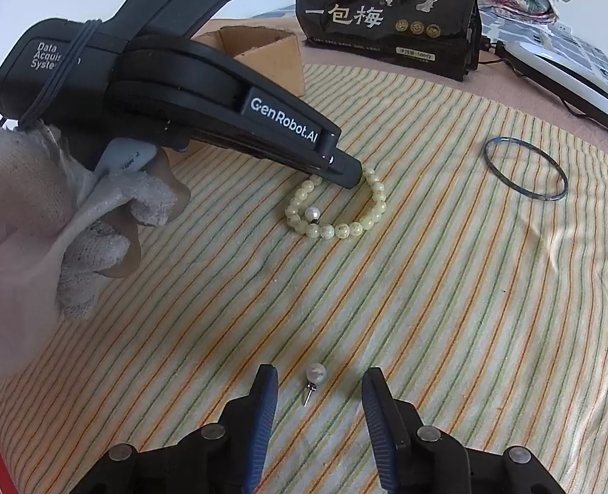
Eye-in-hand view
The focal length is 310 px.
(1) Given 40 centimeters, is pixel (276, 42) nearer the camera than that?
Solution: yes
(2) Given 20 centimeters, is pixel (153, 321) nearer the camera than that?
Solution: yes
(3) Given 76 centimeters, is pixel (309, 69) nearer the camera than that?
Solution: yes
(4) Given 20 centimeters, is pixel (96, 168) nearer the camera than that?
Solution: yes
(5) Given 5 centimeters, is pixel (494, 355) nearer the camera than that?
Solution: no
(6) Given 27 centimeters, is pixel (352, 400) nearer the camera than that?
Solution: yes
